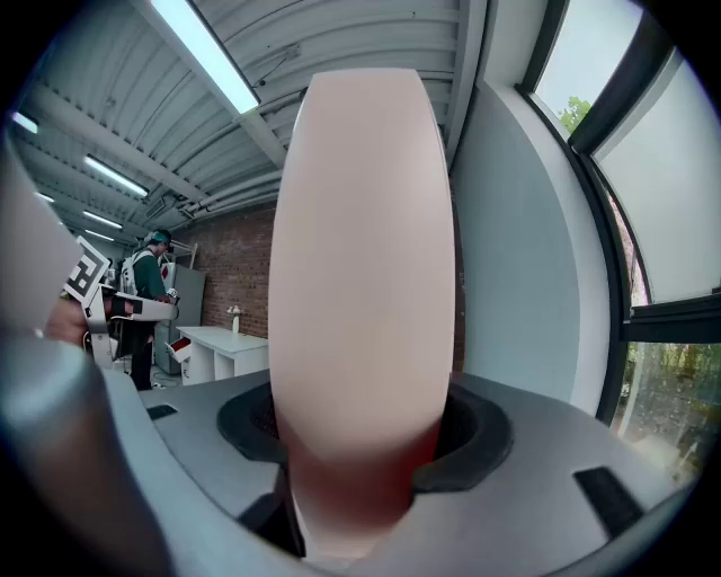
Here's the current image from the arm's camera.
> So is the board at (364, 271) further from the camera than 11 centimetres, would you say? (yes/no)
no
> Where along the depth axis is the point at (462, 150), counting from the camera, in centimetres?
122.1 centimetres, roughly.
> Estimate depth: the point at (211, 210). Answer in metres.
Roughly 2.055 metres from the viewpoint.
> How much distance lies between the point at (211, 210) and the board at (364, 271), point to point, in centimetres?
Looks like 332.9 centimetres.
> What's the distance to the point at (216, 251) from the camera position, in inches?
Approximately 85.1 inches.
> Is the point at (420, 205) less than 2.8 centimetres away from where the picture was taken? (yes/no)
no
